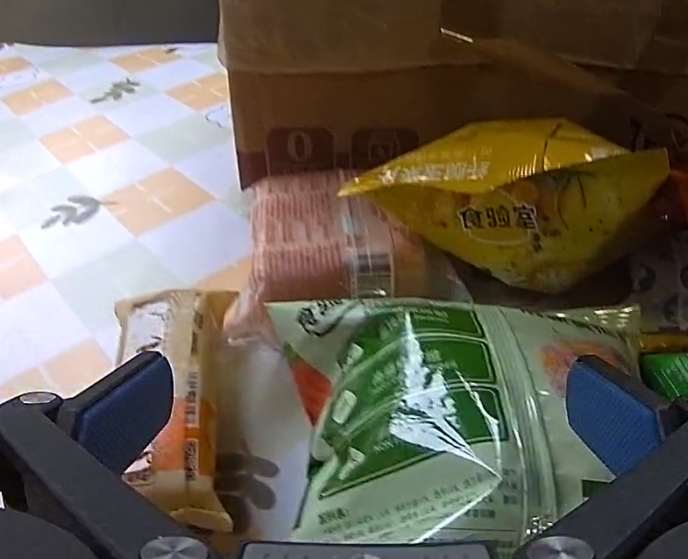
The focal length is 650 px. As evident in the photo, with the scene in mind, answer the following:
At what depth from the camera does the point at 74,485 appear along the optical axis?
7.4 cm

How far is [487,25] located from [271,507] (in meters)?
0.230

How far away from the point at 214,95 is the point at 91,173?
0.130m

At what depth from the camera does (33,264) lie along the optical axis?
0.337 meters

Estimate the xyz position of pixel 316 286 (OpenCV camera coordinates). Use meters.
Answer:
(-0.011, 0.003, 0.268)

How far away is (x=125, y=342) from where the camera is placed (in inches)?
10.33

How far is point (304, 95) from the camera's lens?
31.7 cm

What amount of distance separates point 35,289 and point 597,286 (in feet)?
0.922

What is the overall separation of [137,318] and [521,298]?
0.537 feet

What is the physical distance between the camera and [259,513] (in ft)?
0.750

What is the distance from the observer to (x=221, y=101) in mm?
482

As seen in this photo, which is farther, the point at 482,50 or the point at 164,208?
the point at 164,208

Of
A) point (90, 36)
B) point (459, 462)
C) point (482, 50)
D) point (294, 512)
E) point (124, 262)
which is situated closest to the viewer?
point (459, 462)

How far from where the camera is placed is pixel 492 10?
280 mm

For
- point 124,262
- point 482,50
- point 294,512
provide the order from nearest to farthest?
point 294,512 < point 482,50 < point 124,262

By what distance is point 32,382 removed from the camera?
0.275 metres

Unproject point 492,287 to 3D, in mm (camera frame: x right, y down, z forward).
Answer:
(63, 4, 276)

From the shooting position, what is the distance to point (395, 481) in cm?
16.1

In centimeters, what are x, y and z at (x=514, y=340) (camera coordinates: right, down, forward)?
(5.0, 1.9, 19.1)

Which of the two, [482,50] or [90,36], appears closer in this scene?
[482,50]

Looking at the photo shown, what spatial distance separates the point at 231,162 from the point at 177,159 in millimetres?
38

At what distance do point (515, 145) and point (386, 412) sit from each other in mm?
130

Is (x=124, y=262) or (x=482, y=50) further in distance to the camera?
(x=124, y=262)
